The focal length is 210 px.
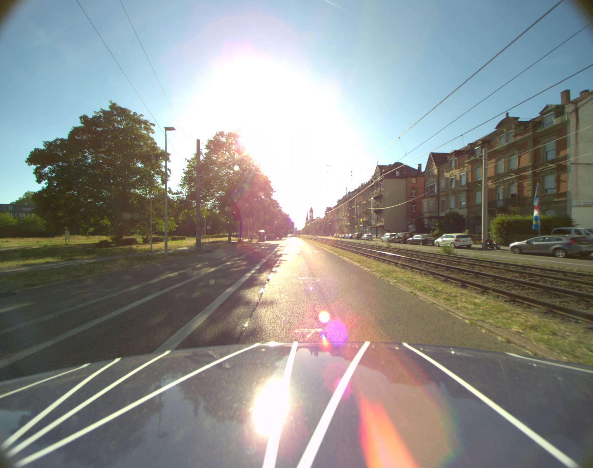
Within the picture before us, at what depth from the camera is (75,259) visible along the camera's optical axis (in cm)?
1269

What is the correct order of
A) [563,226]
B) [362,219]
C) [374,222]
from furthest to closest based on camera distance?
[362,219] > [374,222] > [563,226]

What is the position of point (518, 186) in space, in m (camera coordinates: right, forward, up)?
(27.55, 26.43, 5.91)

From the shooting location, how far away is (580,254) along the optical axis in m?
13.2

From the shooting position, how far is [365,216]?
2576 inches

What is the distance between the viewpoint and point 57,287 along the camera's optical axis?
677 cm

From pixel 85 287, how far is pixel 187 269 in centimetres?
391

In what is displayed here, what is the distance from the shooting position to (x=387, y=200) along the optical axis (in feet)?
170

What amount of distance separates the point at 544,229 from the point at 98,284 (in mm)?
35247

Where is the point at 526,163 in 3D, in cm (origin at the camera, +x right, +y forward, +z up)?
(2758, 2553, 844)

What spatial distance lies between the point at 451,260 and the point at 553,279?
15.4 feet

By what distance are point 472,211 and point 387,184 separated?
20936 millimetres

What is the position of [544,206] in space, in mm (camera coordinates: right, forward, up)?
(27823, 23854, 3016)

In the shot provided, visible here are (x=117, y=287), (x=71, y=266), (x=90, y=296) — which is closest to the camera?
(x=90, y=296)

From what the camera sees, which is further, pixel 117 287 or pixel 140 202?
pixel 140 202

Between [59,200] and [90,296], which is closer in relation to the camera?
[90,296]

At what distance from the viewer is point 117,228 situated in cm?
2163

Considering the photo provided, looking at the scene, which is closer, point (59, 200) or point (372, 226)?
point (59, 200)

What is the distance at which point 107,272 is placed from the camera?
29.7 feet

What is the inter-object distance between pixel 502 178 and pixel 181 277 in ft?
127

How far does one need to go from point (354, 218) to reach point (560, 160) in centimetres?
5614

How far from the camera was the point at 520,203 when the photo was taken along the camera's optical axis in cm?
2611

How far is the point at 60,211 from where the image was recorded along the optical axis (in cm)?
2203
